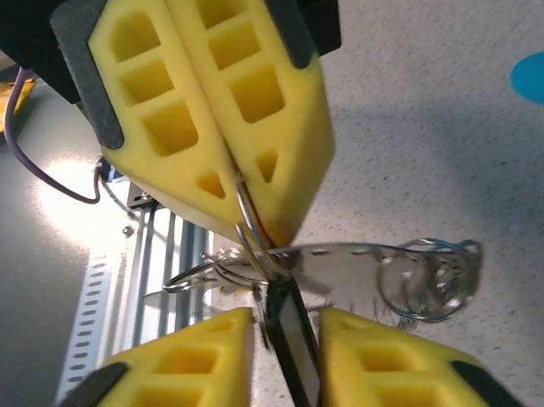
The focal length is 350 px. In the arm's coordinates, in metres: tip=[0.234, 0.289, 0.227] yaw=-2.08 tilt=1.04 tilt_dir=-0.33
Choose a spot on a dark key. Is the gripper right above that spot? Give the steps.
Dark key: at (289, 358)
Spot straight below the gripper: (286, 325)
Offset right in the picture ≈ 0.003 m
Offset up in the picture ≈ -0.010 m
Picture right, in the arm's axes = (cos(yaw), sin(yaw)) = (cos(-2.08), sin(-2.08)) = (-0.487, -0.873)
Picture up, in the arm's axes = (-sin(yaw), cos(yaw)) = (0.873, -0.487)
Move = offset right × picture right + offset up × picture up = 0.003 × (-0.487, -0.873) + (-0.010) × (0.873, -0.487) = (-0.010, 0.002) m
Goal = tip + move = (0.234, 0.289) + (-0.010, 0.002) = (0.224, 0.291) m
Length of the move = √((-0.010)² + 0.002²) = 0.010 m
Lined up (within 0.02 m)? 0.010 < 0.02, so yes
